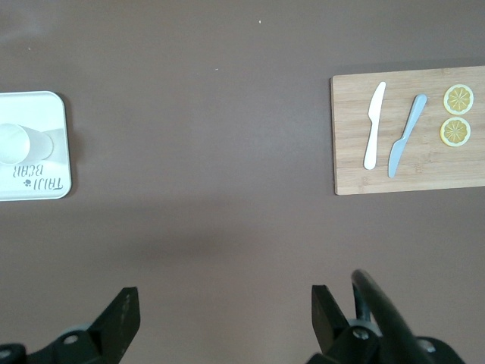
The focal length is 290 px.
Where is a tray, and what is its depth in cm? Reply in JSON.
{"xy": [45, 164], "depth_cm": 60.9}
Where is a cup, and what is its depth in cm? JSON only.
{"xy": [19, 143], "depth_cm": 58.2}
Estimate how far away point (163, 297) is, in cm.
63.1
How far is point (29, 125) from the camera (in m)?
0.60
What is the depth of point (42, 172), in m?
0.61
